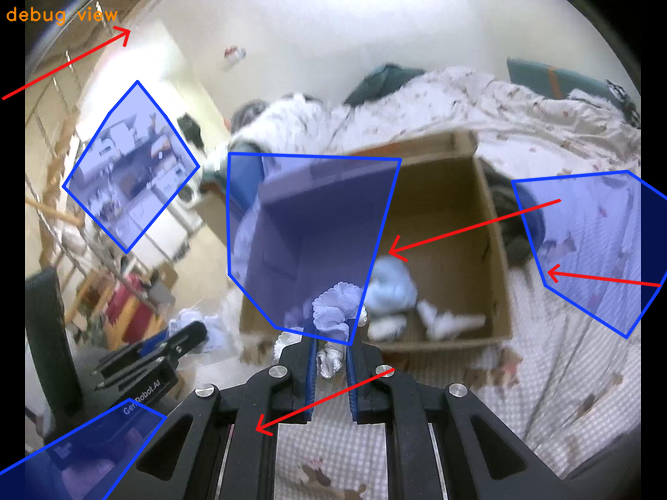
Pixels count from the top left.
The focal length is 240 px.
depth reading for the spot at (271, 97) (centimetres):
136.2
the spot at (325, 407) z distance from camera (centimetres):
23.3
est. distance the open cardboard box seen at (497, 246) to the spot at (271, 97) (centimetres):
180.3
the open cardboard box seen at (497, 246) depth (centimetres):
16.5
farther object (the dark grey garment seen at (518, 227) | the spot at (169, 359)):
dark grey garment seen at (518, 227)
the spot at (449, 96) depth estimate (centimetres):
83.1
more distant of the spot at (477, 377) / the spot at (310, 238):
spot at (310, 238)
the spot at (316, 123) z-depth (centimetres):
102.2
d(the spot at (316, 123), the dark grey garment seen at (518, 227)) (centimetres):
107.7
